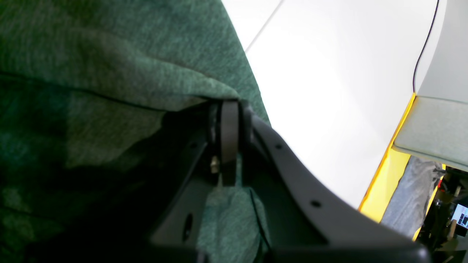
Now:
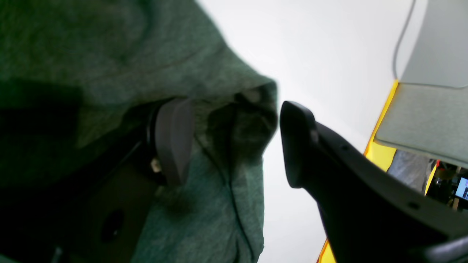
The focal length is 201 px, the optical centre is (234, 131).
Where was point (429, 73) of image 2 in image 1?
[444, 89]
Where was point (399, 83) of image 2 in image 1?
[416, 96]
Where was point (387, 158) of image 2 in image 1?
[401, 167]
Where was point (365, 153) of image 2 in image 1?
[383, 158]
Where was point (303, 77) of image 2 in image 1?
[346, 77]
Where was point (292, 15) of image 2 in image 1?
[346, 22]
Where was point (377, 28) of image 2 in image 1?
[402, 43]
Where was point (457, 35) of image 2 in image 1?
out of view
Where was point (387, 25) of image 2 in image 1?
[410, 42]
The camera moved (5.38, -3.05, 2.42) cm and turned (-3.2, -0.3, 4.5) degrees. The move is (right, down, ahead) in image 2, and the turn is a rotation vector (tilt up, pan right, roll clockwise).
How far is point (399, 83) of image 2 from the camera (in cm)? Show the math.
Same point in image 1: (416, 96)
Lens distortion: small
Corrected for the turn = (416, 96) rotated by (3.2, 0.3, -4.5) degrees = (417, 70)
Shift in x = 417 - 399 = 18 px
Pixels from centre = 417 - 234 = 183 px
Depth = (focal length · move right - pixels from centre · move ahead) / shift = (201 · 5.38 - 183 · 2.42) / 18 = (1081.38 - 442.86) / 18 = 638.52 / 18 = 35.5 cm
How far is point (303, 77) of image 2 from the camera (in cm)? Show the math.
Same point in image 1: (346, 77)
Lens distortion: small
Corrected for the turn = (346, 77) rotated by (3.2, 0.3, -4.5) degrees = (344, 56)
Shift in x = 344 - 303 = 41 px
Pixels from centre = 344 - 234 = 110 px
Depth = (focal length · move right - pixels from centre · move ahead) / shift = (201 · 5.38 - 110 · 2.42) / 41 = (1081.38 - 266.2) / 41 = 815.18 / 41 = 19.9 cm
